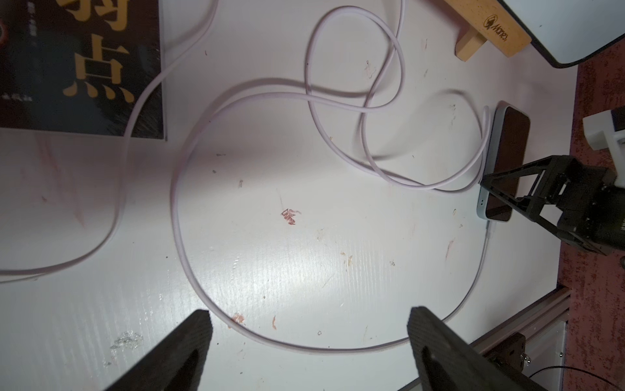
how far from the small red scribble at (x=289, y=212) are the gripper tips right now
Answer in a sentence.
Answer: It's 10.6 cm.
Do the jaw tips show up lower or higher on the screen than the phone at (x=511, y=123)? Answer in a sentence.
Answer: In the frame, the jaw tips appear lower than the phone at (x=511, y=123).
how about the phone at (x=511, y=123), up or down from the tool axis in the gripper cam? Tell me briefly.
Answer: Up.
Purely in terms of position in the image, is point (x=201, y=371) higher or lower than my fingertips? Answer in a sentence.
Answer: In the image, point (x=201, y=371) appears lower than the fingertips.
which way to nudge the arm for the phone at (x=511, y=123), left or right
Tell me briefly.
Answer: Looks like right.
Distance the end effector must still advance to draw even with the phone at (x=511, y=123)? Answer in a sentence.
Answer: It's 25.0 cm.
